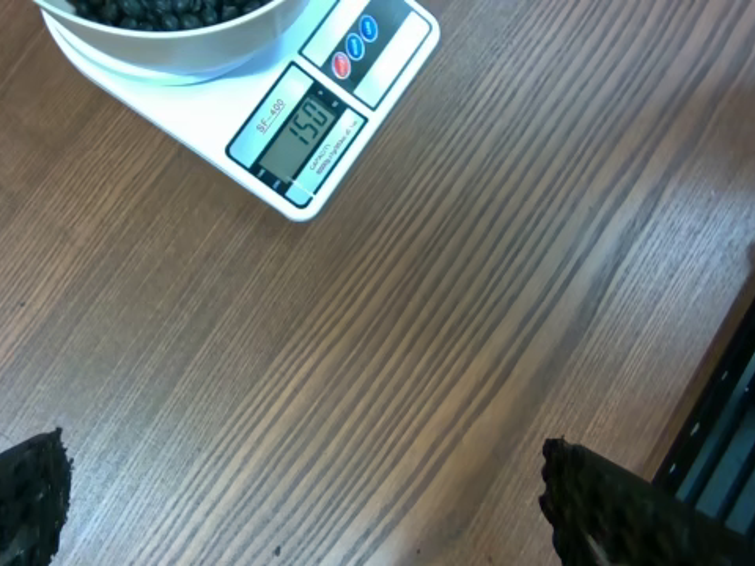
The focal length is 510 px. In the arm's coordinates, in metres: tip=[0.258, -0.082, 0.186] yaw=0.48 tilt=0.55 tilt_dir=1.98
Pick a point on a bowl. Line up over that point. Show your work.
Bowl: pixel (206, 49)
Where the gripper would land: (300, 376)
Gap right in the picture ≈ -0.042 m
Gap up in the picture ≈ 0.141 m
Picture right, in the arm's axes = (cos(yaw), sin(yaw)) = (cos(0.48), sin(0.48)) = (0.887, 0.462)
Picture up, in the arm's axes = (-sin(yaw), cos(yaw)) = (-0.462, 0.887)
Move = gap right * picture right + gap up * picture up = -0.042 * (0.887, 0.462) + 0.141 * (-0.462, 0.887) = (-0.102, 0.106) m
New position = tip + move = (0.258, -0.082) + (-0.102, 0.106) = (0.156, 0.024) m
Distance to move = sqrt((-0.102)^2 + 0.106^2) = 0.147 m
Lined up to begin with (within 0.02 m)? 0.147 >= 0.02, so no
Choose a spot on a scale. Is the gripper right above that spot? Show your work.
Scale: pixel (279, 120)
Where the gripper would land: (300, 376)
Gap right in the picture ≈ -0.014 m
Gap up in the picture ≈ 0.142 m
Picture right, in the arm's axes = (cos(yaw), sin(yaw)) = (cos(0.48), sin(0.48)) = (0.887, 0.462)
Picture up, in the arm's axes = (-sin(yaw), cos(yaw)) = (-0.462, 0.887)
Move = gap right * picture right + gap up * picture up = -0.014 * (0.887, 0.462) + 0.142 * (-0.462, 0.887) = (-0.078, 0.119) m
New position = tip + move = (0.258, -0.082) + (-0.078, 0.119) = (0.180, 0.037) m
Distance to move = sqrt((-0.078)^2 + 0.119^2) = 0.142 m
Lined up (within 0.02 m)? 0.142 >= 0.02, so no
